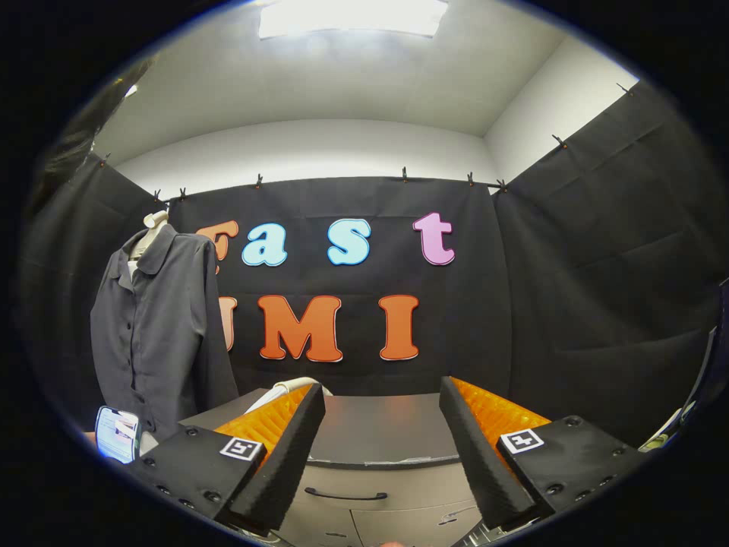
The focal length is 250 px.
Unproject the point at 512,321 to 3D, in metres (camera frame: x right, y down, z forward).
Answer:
(0.701, 0.259, 1.017)

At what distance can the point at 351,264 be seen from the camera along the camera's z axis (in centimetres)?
111.8

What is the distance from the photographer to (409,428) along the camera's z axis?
35.7 cm

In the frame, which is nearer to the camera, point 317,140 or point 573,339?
point 573,339

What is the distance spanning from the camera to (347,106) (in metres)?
1.815

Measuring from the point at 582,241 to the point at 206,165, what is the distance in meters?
2.718

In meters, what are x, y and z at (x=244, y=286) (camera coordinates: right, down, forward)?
(-0.569, 0.067, 1.088)

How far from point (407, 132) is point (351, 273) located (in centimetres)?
179.5

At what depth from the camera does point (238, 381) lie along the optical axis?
954mm

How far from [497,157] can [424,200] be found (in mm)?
1382

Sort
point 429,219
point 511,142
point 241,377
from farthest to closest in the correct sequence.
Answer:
point 511,142 → point 429,219 → point 241,377

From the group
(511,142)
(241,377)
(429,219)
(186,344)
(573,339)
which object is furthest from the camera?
(511,142)

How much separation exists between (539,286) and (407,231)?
681 mm

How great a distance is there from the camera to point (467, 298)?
1.067 metres

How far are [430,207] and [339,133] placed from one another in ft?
4.562

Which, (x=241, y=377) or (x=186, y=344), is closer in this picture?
(x=186, y=344)

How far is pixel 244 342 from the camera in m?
1.011

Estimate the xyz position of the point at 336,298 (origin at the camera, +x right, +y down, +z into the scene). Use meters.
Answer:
(-0.121, 0.126, 1.073)

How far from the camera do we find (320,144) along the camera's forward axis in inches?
72.77

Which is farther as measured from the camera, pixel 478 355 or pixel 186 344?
pixel 478 355

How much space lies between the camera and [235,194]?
1275 millimetres

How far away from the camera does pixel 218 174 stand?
172.1 centimetres

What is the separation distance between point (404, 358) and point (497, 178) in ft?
6.445
